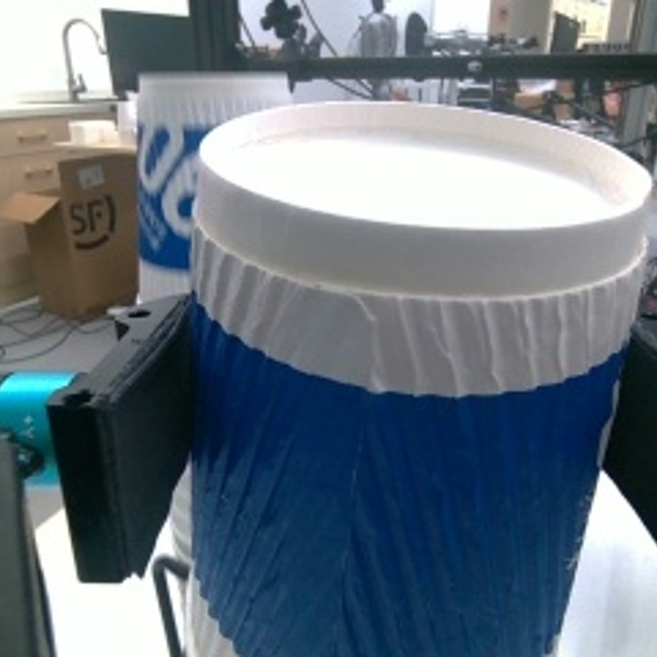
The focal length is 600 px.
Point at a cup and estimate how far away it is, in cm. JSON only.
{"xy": [411, 381], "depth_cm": 6.6}
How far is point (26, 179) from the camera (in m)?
2.63
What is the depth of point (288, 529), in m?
0.08
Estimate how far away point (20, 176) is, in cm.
260.1
